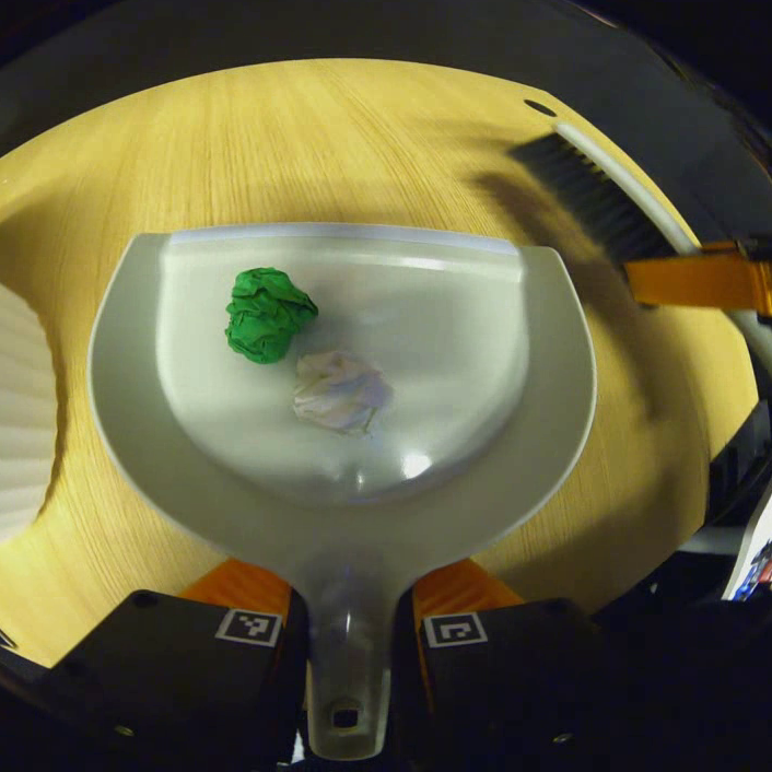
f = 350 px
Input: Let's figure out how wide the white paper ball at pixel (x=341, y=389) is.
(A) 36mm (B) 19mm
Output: A
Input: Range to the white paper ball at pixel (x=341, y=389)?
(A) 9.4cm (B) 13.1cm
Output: B
